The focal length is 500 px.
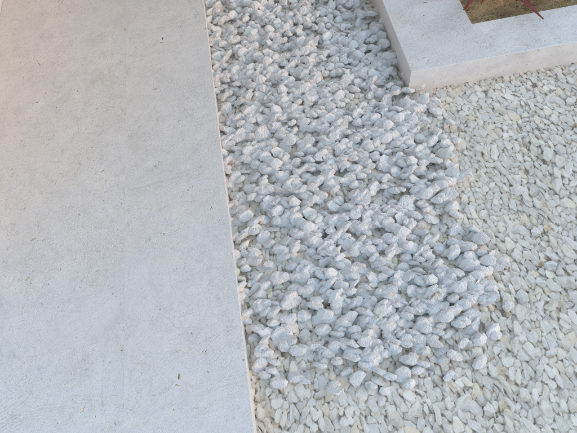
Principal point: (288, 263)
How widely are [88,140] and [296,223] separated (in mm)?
999

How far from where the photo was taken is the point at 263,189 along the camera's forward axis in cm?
195

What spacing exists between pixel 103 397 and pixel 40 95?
1.50m

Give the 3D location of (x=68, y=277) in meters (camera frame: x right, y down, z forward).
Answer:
(-0.80, 0.05, 1.81)

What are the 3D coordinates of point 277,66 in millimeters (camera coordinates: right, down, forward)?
(-50, -904, 2286)

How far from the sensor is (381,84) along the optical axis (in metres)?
2.18

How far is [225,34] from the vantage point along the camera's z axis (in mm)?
2440

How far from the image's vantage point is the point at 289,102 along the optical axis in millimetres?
2160

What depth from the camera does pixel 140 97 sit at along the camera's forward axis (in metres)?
2.22

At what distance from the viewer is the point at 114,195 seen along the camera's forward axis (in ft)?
6.47

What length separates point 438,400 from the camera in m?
1.53

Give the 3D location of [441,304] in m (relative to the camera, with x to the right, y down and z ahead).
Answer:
(0.51, 0.14, 1.66)

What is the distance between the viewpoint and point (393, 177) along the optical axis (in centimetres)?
195

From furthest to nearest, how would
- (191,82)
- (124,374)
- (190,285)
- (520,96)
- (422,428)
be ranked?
(191,82) → (520,96) → (190,285) → (124,374) → (422,428)

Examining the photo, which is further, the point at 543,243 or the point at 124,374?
the point at 543,243

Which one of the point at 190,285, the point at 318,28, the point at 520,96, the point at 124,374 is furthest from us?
the point at 318,28

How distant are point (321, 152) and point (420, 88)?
0.56 meters

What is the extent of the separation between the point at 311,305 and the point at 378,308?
0.22 m

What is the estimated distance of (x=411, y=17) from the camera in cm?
223

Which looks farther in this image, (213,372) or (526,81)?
(526,81)

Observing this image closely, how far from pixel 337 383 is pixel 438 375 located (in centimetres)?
32

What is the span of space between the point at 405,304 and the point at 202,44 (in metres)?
1.58

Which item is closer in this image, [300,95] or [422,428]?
[422,428]
